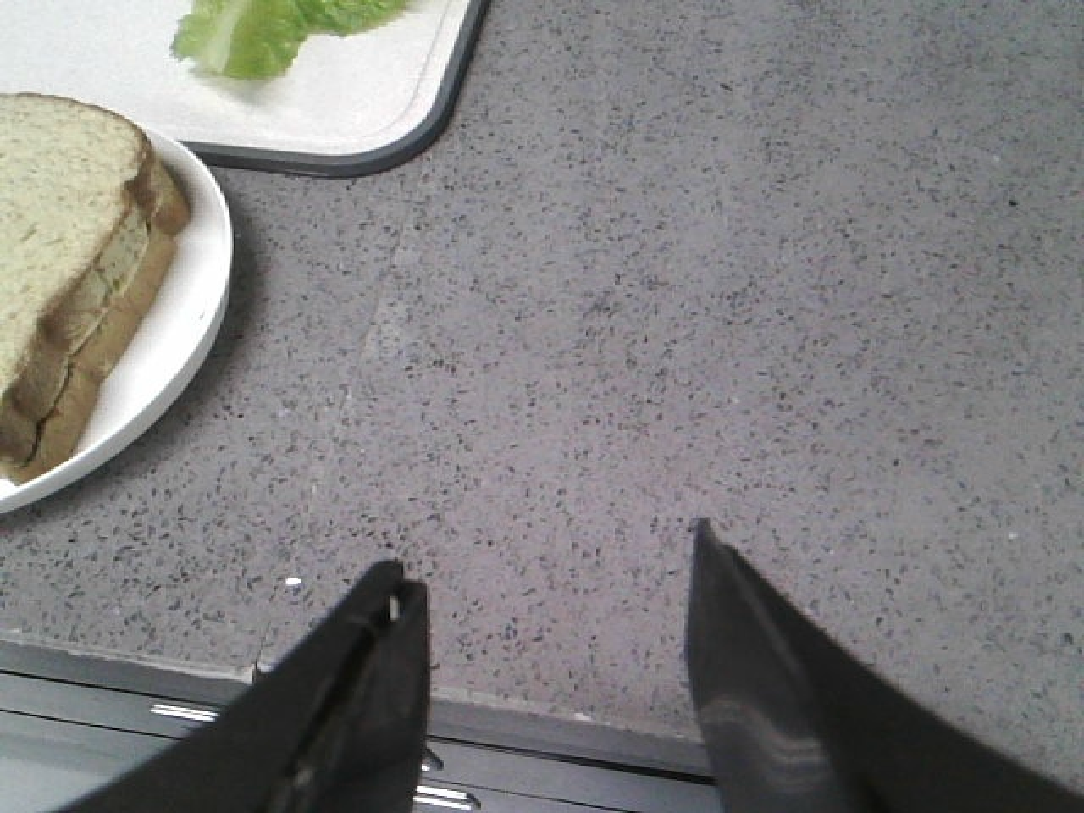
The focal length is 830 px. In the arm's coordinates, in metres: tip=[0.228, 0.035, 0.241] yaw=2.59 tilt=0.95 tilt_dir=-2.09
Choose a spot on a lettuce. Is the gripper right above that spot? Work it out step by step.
Lettuce: at (234, 38)
Spot straight below the gripper: (586, 780)
Gap right in the image ≈ -0.133 m
Gap up in the image ≈ 0.281 m
Image right, in the arm's axes = (cos(yaw), sin(yaw)) = (cos(2.59), sin(2.59)) = (-0.852, 0.524)
Image up, in the arm's axes = (-sin(yaw), cos(yaw)) = (-0.524, -0.852)
Move = gap right * image right + gap up * image up = -0.133 * (-0.852, 0.524) + 0.281 * (-0.524, -0.852) = (-0.034, -0.309) m
New position = tip + move = (0.228, 0.035) + (-0.034, -0.309) = (0.194, -0.274) m
Distance to move = sqrt((-0.034)^2 + (-0.309)^2) = 0.311 m
Lined up (within 0.02 m)? 0.311 >= 0.02, so no
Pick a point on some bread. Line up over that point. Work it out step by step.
Bread: at (92, 207)
Spot straight below the gripper: (586, 780)
Gap right in the image ≈ -0.161 m
Gap up in the image ≈ 0.177 m
Image right, in the arm's axes = (cos(yaw), sin(yaw)) = (cos(2.59), sin(2.59)) = (-0.852, 0.524)
Image up, in the arm's axes = (-sin(yaw), cos(yaw)) = (-0.524, -0.852)
Move = gap right * image right + gap up * image up = -0.161 * (-0.852, 0.524) + 0.177 * (-0.524, -0.852) = (0.044, -0.235) m
New position = tip + move = (0.228, 0.035) + (0.044, -0.235) = (0.272, -0.200) m
Distance to move = sqrt(0.044^2 + (-0.235)^2) = 0.239 m
Lined up before moving (within 0.02 m)? 0.239 >= 0.02, so no
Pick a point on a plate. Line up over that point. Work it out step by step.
Plate: at (166, 351)
Spot straight below the gripper: (586, 780)
Gap right in the image ≈ -0.141 m
Gap up in the image ≈ 0.139 m
Image right, in the arm's axes = (cos(yaw), sin(yaw)) = (cos(2.59), sin(2.59)) = (-0.852, 0.524)
Image up, in the arm's axes = (-sin(yaw), cos(yaw)) = (-0.524, -0.852)
Move = gap right * image right + gap up * image up = -0.141 * (-0.852, 0.524) + 0.139 * (-0.524, -0.852) = (0.047, -0.192) m
New position = tip + move = (0.228, 0.035) + (0.047, -0.192) = (0.275, -0.157) m
Distance to move = sqrt(0.047^2 + (-0.192)^2) = 0.198 m
Lined up before moving (within 0.02 m)? 0.198 >= 0.02, so no
